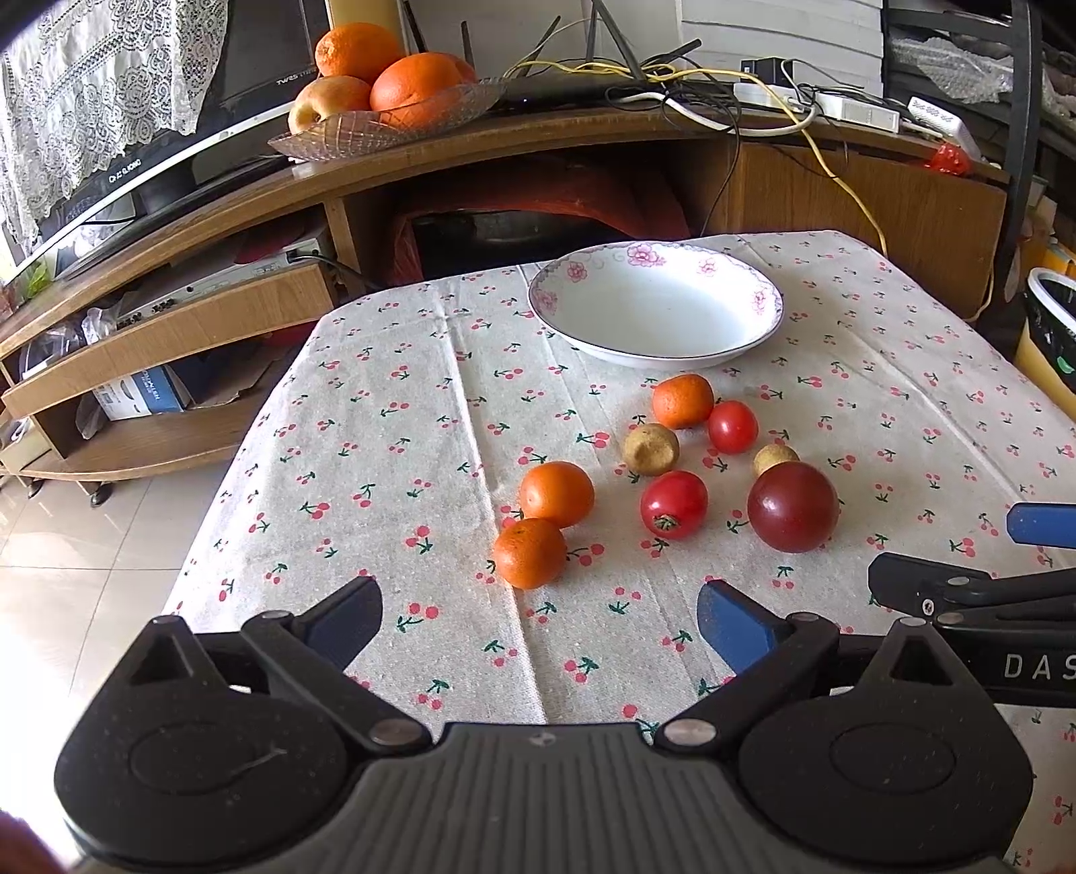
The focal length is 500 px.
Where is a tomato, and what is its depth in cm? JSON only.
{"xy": [674, 502], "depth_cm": 20.6}
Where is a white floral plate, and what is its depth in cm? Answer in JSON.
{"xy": [633, 304], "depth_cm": 35.7}
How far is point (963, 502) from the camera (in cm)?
20.3
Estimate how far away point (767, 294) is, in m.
0.32
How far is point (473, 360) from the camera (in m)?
0.34
